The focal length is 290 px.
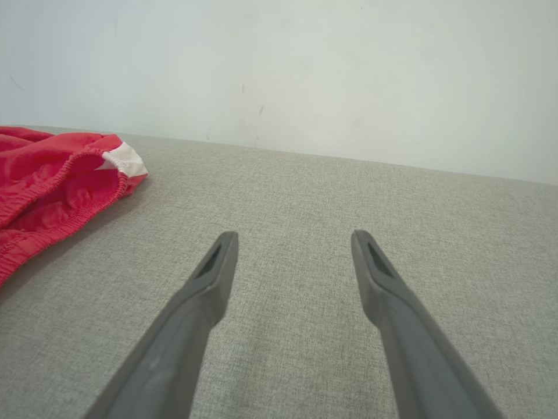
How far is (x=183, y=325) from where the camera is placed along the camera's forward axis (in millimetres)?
71

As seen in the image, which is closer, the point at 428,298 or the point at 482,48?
the point at 428,298

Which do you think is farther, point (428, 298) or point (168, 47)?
point (168, 47)

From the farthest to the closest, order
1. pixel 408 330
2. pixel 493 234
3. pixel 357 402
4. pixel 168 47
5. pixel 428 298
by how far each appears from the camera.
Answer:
pixel 168 47
pixel 493 234
pixel 428 298
pixel 357 402
pixel 408 330

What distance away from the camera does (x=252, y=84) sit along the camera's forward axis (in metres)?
0.505

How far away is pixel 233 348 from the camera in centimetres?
15.8

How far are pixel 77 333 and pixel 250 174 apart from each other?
0.201 meters

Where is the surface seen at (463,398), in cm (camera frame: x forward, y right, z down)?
(4.9, 3.4, 3.5)

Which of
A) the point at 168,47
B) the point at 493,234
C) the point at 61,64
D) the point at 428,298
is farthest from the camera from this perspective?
the point at 61,64

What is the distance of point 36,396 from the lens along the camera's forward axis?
14.4 centimetres

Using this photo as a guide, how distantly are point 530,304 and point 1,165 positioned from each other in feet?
1.278

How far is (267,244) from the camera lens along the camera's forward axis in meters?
0.218

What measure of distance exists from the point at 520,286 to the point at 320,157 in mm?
253

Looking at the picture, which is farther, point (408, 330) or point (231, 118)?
point (231, 118)

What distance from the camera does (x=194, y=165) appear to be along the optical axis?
32.8 centimetres

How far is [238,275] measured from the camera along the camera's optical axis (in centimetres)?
19.6

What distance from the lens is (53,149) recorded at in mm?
242

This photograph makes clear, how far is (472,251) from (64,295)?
0.290 metres

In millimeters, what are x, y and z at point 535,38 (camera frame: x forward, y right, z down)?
(353, 355, -238)

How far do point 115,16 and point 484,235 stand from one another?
2.116ft

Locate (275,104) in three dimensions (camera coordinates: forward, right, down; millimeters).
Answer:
(514, -6, -189)

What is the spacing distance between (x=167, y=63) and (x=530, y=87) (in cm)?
60.1

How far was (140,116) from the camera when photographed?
60.7cm
